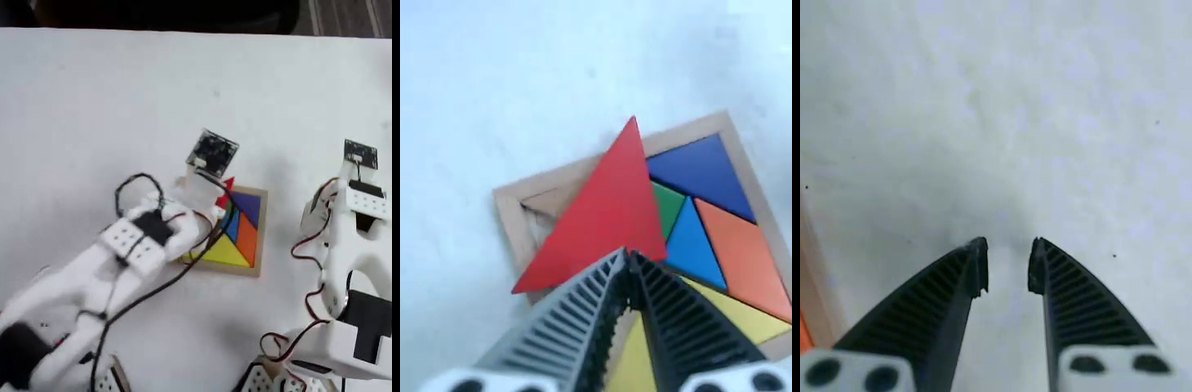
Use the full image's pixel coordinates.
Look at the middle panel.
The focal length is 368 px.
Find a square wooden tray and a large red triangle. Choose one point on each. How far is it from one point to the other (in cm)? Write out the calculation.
Square wooden tray: at (508, 214), depth ≈ 16.9 cm
Large red triangle: at (601, 214), depth ≈ 17.0 cm
Gap across the image ≈ 4.2 cm
Depth gap = 17.0 − 16.9 = 0.1 cm
Straight-line distance = √(gap across the image² + depth gap²) = √(4.2² + 0.1²) = 4.2 cm
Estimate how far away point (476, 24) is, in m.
0.196
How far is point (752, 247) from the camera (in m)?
0.175
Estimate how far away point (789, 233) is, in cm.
18.8
